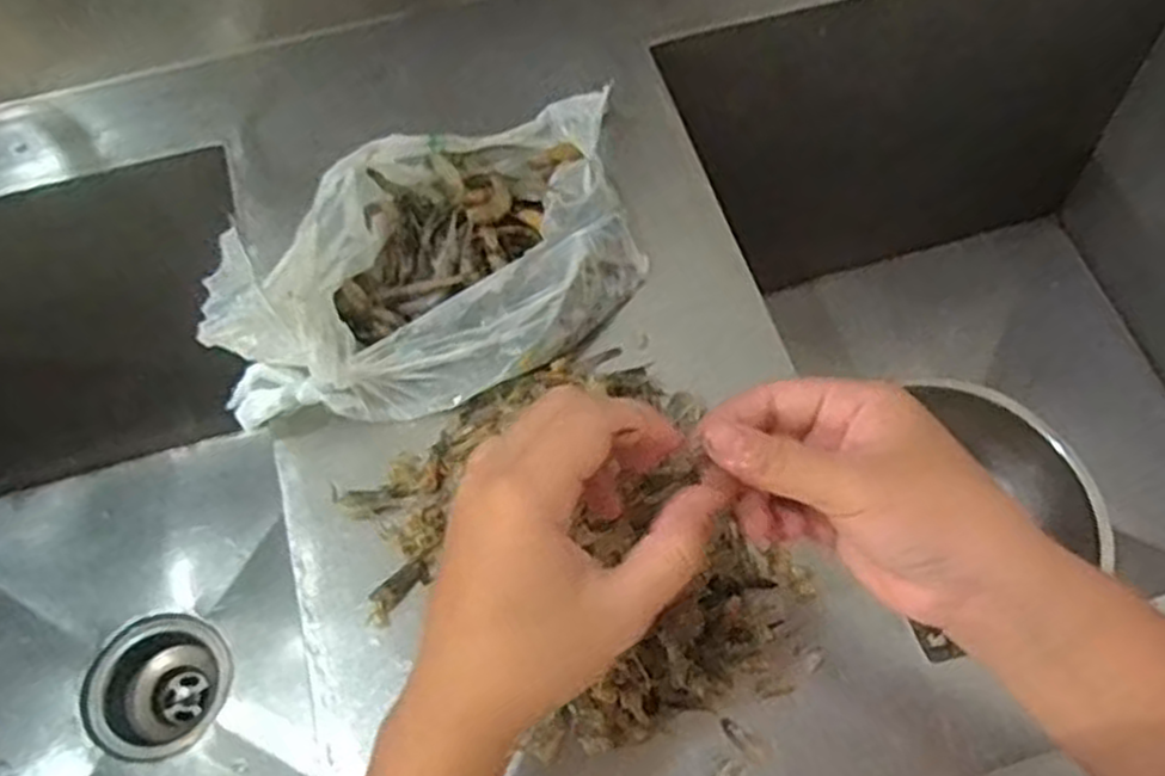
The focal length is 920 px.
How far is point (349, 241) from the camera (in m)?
0.415
